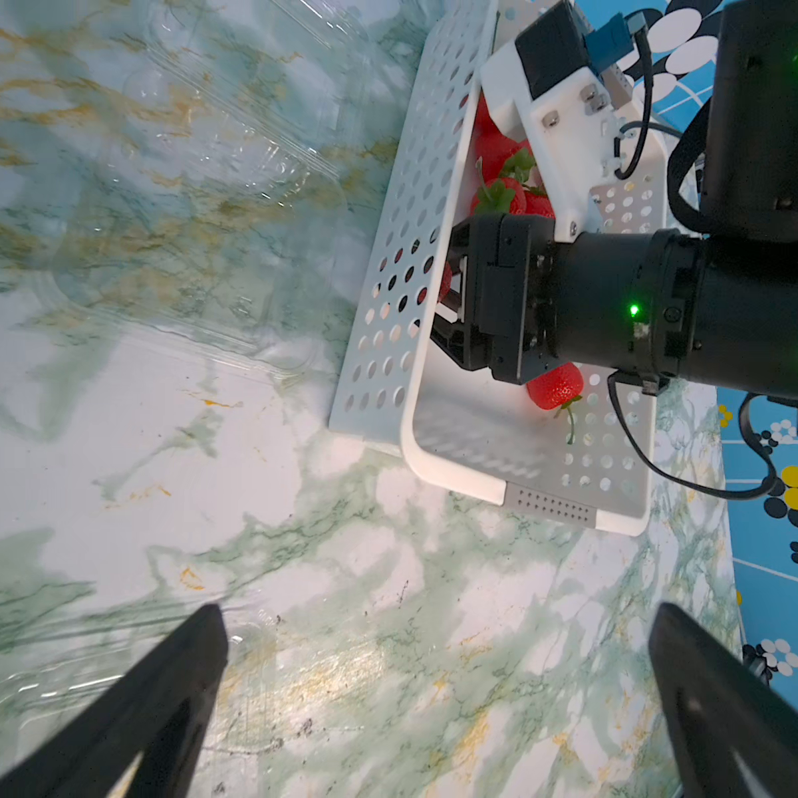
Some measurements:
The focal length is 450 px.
1. how far sideways is the basket at column 392, row 290 from the tool tip
Answer in cm. Round it.
2 cm left.
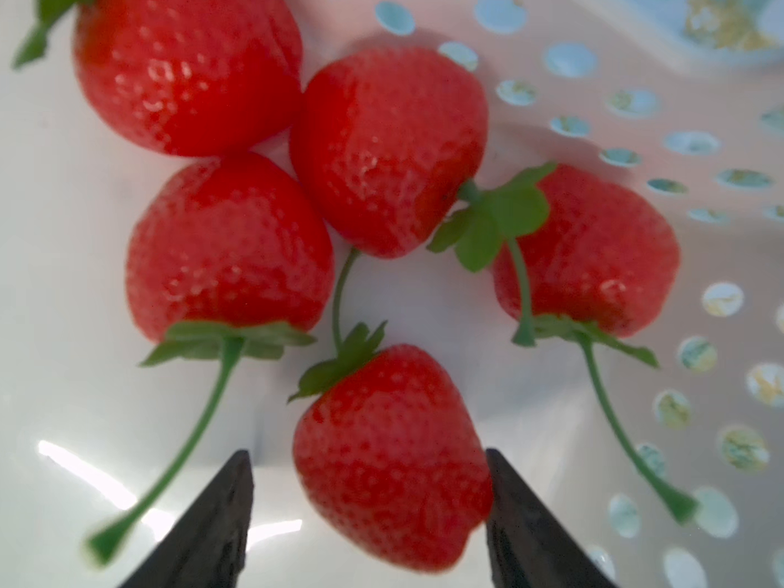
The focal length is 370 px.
2. how far sideways is the white perforated basket at column 726, row 175 from the tool tip
Answer in cm. Round it.
7 cm right.
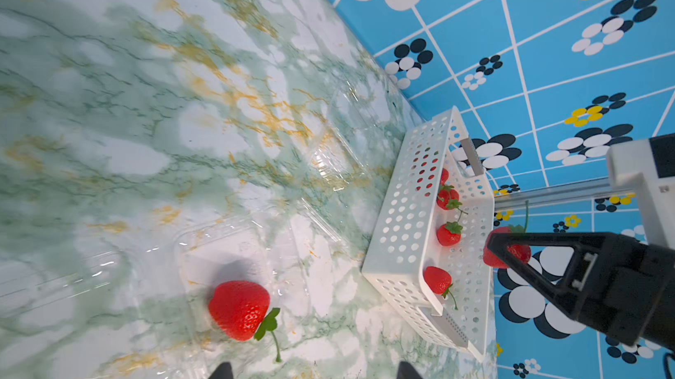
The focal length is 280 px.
3. how far sideways is the loose strawberry from the tool tip
Answer in cm. Round it.
5 cm left.
